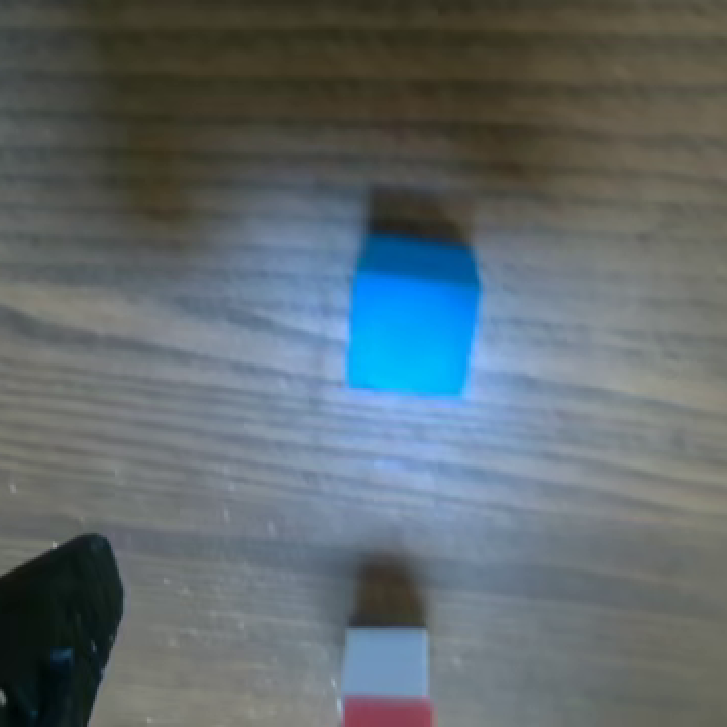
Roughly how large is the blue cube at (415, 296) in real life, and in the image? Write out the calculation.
Physical size ≈ 3.5 cm
Edges: (405, 390), (422, 242)
Size in pixels = √((422 − 405)² + (390 − 242)²) = 149 px
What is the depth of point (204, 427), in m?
0.177
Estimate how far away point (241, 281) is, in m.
0.160
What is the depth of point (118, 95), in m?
0.141
